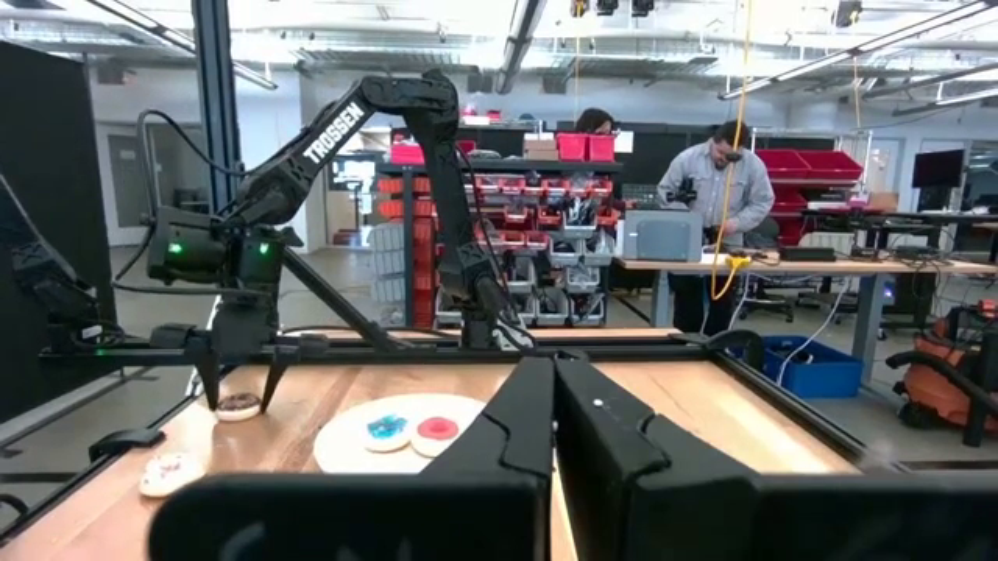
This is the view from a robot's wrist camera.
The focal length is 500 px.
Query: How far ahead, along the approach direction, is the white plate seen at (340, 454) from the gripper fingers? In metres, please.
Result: Looks like 0.304 m.
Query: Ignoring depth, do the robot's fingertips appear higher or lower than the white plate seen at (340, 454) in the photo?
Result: In the photo, the robot's fingertips appear higher than the white plate seen at (340, 454).
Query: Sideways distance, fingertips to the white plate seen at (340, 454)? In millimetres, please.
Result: About 168 mm to the left.
